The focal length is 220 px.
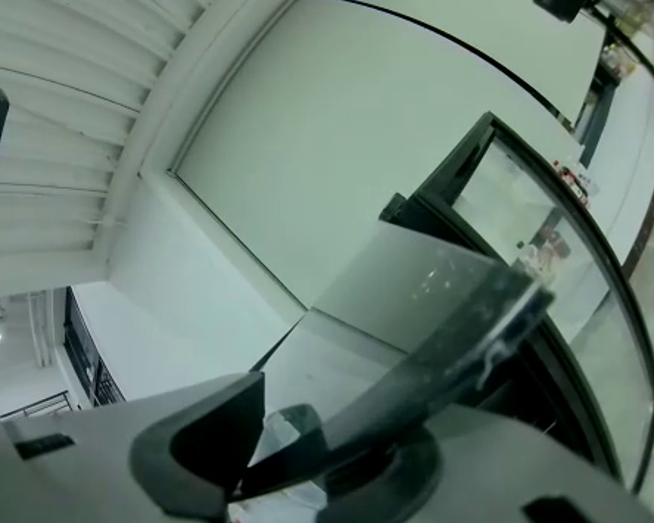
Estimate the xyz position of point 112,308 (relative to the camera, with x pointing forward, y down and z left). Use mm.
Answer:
(1526, 473, 2056)

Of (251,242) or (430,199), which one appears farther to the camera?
(251,242)

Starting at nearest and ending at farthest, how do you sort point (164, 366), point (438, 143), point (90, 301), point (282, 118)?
point (438, 143), point (282, 118), point (164, 366), point (90, 301)

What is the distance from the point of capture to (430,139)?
37.94 inches

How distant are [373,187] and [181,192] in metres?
1.255

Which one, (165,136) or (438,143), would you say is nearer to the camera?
(438,143)

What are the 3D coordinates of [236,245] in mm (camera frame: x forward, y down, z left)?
(1263, -100, 546)

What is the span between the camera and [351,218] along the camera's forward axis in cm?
109.5

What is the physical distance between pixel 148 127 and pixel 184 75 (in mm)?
452

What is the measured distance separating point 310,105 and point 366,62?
1.305ft

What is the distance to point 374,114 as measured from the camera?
1013 millimetres

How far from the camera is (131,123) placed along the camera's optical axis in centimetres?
110.0

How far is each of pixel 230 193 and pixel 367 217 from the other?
84.6 centimetres

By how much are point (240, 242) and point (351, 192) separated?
71.0 centimetres

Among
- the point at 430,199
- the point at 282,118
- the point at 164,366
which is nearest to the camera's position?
the point at 430,199

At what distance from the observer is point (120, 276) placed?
1.433 meters

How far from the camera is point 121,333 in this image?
4.968ft

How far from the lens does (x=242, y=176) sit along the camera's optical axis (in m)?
1.235

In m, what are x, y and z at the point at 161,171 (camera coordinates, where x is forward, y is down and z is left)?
(1.320, -0.698, 1.228)

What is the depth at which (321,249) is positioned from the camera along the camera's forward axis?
1.150 m

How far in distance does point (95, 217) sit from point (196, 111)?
1.286 m

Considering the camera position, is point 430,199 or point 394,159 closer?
point 430,199

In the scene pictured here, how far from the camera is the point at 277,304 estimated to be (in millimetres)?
1082
